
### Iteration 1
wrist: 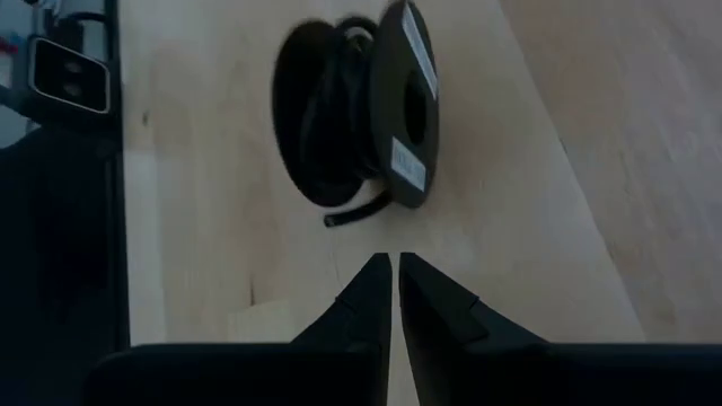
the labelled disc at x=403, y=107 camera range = 11.3 cm
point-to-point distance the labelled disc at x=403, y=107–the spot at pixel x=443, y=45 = 6.2 cm
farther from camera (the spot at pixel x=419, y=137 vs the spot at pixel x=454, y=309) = the spot at pixel x=419, y=137
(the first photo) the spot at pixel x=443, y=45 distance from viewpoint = 15.6 cm
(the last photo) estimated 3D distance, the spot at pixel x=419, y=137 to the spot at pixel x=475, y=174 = 3.1 cm

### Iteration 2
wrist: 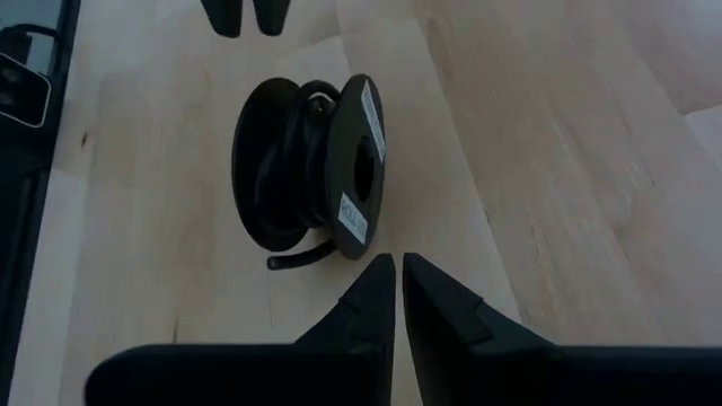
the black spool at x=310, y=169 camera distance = 11.3 cm

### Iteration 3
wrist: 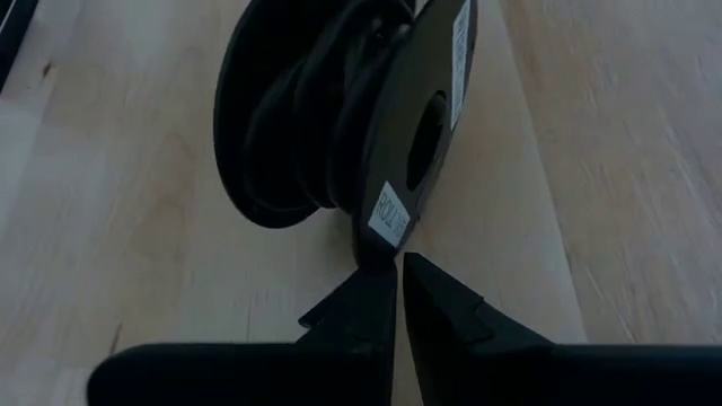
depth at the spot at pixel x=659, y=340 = 9.7 cm
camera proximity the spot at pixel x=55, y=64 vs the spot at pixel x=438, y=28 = the spot at pixel x=438, y=28
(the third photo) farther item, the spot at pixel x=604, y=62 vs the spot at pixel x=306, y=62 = the spot at pixel x=604, y=62

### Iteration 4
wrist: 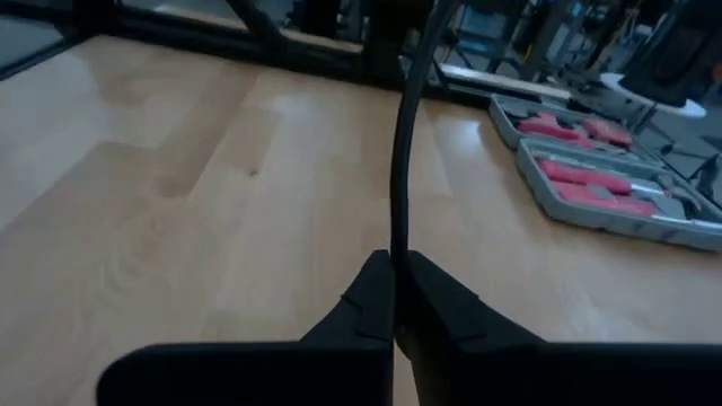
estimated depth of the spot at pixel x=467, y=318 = 6.5 cm
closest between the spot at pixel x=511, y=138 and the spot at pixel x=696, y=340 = the spot at pixel x=696, y=340
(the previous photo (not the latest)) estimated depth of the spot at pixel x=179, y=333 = 12.0 cm

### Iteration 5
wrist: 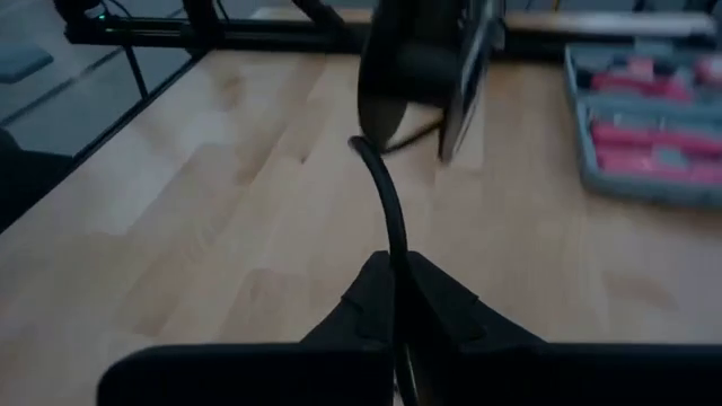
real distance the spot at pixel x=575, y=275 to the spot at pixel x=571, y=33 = 39.3 cm
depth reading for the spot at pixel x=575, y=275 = 26.5 cm

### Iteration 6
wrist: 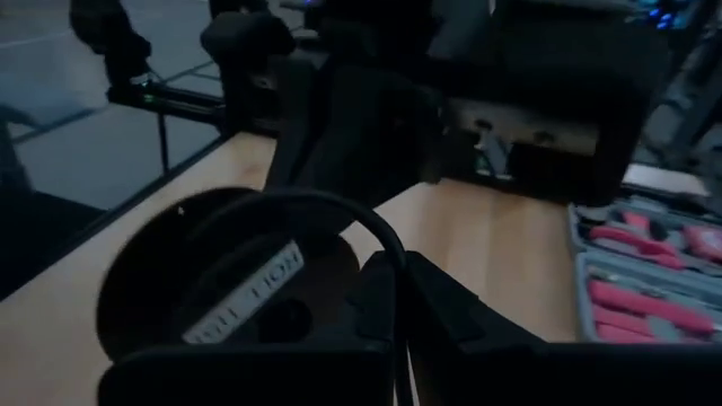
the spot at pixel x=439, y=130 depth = 13.3 cm
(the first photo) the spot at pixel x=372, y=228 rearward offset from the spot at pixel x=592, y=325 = 4.0 cm
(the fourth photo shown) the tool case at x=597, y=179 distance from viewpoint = 38.1 cm
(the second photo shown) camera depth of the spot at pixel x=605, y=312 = 12.8 cm
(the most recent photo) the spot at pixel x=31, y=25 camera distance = 301.8 cm
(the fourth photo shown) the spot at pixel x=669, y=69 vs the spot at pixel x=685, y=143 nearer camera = the spot at pixel x=669, y=69
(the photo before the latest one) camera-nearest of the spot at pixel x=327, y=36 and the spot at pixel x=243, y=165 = the spot at pixel x=243, y=165
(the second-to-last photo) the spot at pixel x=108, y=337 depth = 25.2 cm
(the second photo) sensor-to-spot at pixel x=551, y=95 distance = 16.3 cm
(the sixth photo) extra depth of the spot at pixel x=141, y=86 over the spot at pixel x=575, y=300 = 29.8 cm
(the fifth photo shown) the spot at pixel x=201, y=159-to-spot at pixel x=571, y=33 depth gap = 11.4 cm
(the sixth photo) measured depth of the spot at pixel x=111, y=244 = 38.9 cm
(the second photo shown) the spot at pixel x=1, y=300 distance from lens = 19.8 cm
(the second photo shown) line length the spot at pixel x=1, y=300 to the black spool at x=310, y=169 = 21.0 cm
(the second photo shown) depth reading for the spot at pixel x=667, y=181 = 13.8 cm
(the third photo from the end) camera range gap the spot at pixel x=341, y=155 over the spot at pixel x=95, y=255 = 14.1 cm
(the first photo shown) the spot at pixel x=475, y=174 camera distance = 14.0 cm
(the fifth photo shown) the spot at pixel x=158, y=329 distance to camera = 25.4 cm
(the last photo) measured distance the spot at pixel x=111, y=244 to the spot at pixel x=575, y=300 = 48.6 cm
